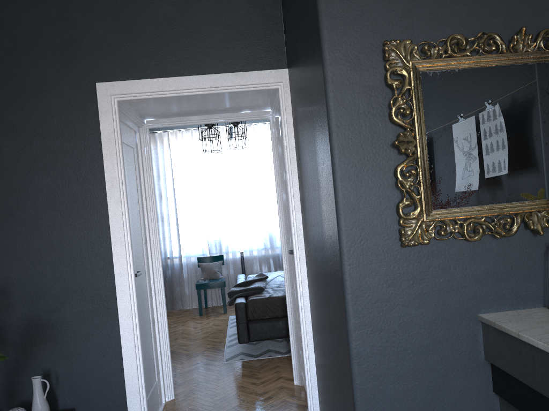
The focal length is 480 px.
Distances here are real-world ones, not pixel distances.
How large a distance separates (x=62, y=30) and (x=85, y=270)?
143 cm

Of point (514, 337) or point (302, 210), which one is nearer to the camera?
point (514, 337)

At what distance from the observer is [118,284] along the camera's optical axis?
9.20ft

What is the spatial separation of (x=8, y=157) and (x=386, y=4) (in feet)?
7.45

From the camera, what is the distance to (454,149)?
1.78 m

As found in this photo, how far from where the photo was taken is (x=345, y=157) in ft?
5.82

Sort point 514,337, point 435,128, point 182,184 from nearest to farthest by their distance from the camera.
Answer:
point 514,337 → point 435,128 → point 182,184

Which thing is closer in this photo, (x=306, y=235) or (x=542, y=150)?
(x=542, y=150)

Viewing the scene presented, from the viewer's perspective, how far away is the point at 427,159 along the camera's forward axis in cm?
177

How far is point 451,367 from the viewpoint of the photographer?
181 cm

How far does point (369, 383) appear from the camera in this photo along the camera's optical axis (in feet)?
5.86

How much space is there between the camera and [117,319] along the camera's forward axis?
284cm

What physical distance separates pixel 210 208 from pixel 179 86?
4.66m

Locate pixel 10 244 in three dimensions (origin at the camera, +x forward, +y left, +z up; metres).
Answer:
(2.80, 1.55, -0.19)

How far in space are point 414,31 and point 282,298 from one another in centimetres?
338

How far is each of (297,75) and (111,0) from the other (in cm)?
127

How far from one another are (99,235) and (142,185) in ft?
3.00

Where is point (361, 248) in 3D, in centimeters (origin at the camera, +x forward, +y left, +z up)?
(178, -32, -13)

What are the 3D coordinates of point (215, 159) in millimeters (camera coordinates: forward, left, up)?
(7386, 912, 830)

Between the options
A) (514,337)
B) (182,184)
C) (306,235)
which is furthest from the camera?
(182,184)

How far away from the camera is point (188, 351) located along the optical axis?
199 inches

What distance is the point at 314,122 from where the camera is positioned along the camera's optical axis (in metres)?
2.09

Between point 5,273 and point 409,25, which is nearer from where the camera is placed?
point 409,25
